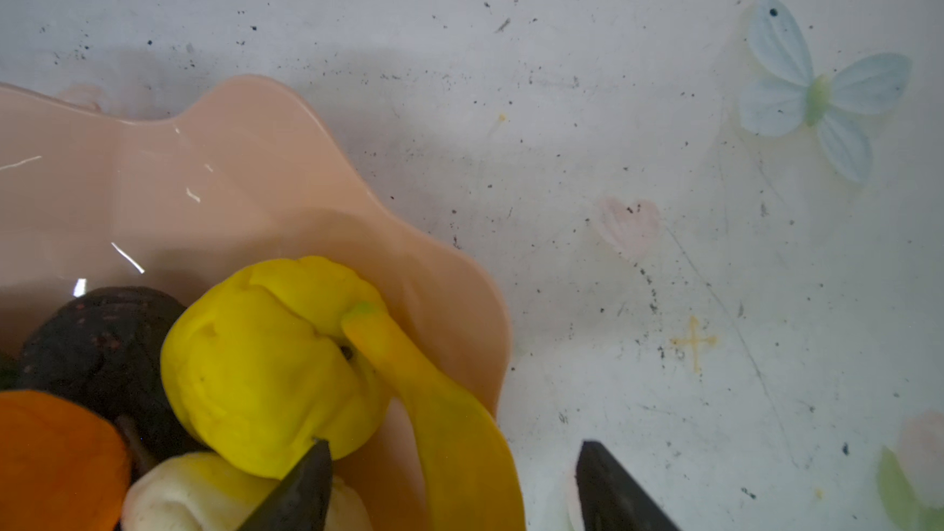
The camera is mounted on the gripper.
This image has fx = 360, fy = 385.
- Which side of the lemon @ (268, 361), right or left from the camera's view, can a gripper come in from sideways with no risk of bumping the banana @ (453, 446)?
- left
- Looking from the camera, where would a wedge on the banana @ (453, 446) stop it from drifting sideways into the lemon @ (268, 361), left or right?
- left
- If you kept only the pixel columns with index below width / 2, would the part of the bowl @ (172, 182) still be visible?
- yes
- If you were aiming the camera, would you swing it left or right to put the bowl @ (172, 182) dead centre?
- left
